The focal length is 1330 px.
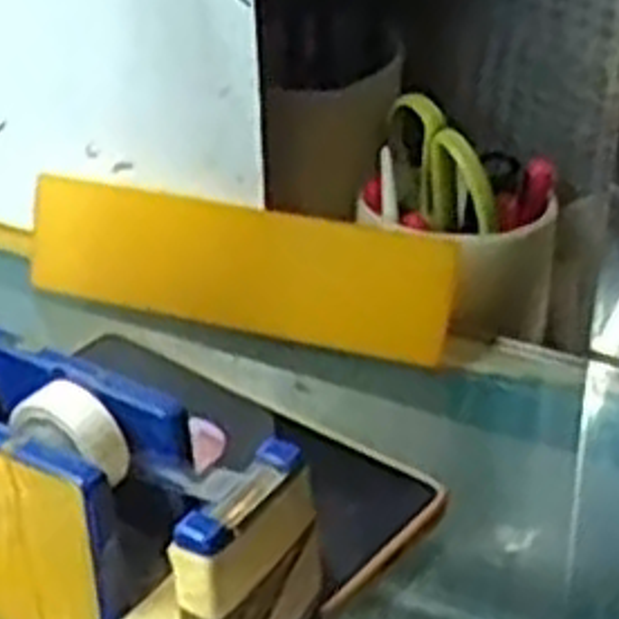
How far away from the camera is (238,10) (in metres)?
0.50

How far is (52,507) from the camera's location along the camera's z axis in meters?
0.36

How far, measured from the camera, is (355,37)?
666 mm

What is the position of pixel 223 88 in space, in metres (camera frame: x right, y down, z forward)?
(-0.034, -0.086, 0.524)

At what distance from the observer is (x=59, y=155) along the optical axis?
60.2 cm

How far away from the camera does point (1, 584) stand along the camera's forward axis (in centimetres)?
39.0

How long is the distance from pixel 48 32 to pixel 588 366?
0.26 meters

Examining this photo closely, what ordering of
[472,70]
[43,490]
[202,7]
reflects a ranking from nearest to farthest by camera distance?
[43,490] → [202,7] → [472,70]

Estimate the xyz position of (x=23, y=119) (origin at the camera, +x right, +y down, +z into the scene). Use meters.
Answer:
(-0.129, -0.086, 0.601)

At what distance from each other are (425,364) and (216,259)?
0.09m

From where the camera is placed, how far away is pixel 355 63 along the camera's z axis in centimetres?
66.9

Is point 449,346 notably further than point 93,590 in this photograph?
Yes

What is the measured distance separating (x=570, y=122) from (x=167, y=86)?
175 millimetres

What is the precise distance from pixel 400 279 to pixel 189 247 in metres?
0.09

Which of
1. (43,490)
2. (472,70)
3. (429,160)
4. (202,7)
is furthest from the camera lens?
(472,70)

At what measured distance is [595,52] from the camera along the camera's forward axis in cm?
55.7

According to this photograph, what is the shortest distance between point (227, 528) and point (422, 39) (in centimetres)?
36.7

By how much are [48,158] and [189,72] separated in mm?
109

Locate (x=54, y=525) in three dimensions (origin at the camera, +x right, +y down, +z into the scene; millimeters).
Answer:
(-70, 59, 359)

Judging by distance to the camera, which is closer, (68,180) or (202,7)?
(202,7)

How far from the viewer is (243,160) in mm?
540

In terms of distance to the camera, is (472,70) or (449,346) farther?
(472,70)

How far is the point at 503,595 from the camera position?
0.62m
